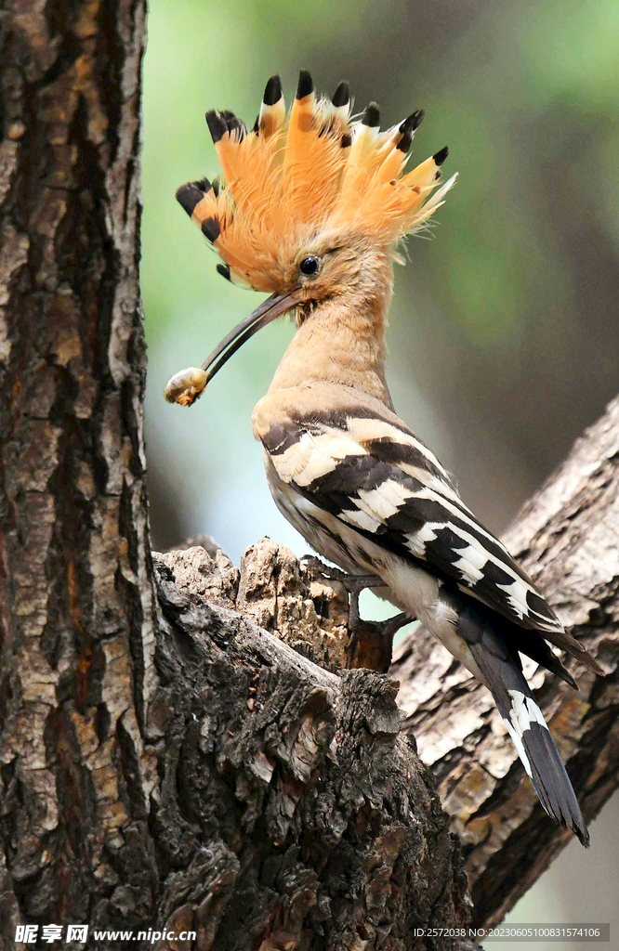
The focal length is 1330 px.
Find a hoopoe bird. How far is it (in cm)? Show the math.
Pixel: (343, 408)
Endpoints: (269, 83), (583, 841)
Apparent size = sqrt((583 - 269)^2 + (841 - 83)^2) = 820 px
Real size: about 32.0 cm
Depth = focal length * real size / apparent size = 1330 * 32.0 / 820 = 51.9 cm
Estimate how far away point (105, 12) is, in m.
0.298
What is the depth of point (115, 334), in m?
0.316
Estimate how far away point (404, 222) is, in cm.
55.0
